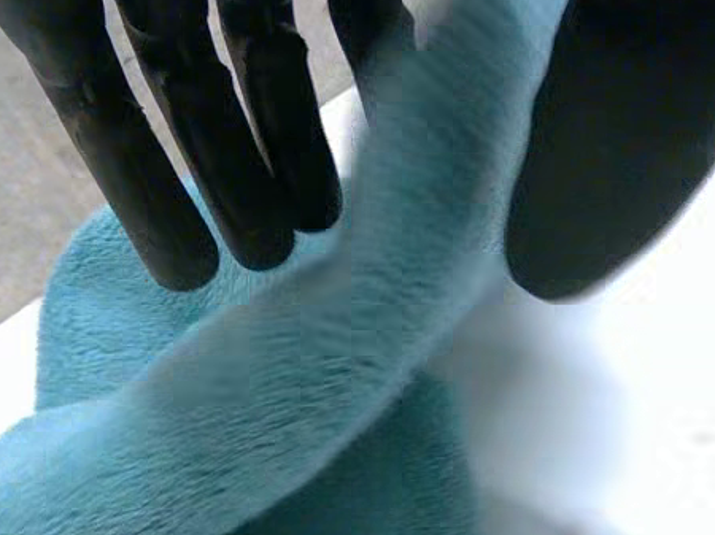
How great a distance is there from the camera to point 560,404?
0.221 meters

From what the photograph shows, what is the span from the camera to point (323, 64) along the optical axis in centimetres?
85.4

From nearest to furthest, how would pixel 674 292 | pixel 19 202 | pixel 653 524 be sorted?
pixel 653 524 → pixel 674 292 → pixel 19 202

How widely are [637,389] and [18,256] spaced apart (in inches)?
25.87

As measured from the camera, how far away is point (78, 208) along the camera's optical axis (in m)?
0.702

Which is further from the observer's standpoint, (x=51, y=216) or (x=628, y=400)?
(x=51, y=216)

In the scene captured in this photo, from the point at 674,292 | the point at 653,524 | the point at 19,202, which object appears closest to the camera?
the point at 653,524

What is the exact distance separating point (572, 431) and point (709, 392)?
1.78 inches

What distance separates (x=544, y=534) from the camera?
0.607 ft

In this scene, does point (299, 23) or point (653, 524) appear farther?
point (299, 23)

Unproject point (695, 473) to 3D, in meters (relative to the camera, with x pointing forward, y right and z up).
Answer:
(0.182, 0.100, -0.061)

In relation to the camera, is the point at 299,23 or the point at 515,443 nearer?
the point at 515,443

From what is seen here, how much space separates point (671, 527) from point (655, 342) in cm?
7.5

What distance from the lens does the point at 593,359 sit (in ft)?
0.760

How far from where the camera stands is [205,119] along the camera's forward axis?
4.76 inches

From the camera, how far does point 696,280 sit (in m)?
0.245

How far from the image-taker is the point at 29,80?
2.160 ft

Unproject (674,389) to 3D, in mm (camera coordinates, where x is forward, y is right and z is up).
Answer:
(208, 106, -41)

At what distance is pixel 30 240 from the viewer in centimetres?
67.9

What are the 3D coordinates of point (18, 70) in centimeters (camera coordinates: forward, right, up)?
(65.1, -35.5, 20.7)

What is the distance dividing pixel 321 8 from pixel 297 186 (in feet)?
2.568

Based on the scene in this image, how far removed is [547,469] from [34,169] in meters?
0.649

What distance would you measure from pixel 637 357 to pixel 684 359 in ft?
0.049
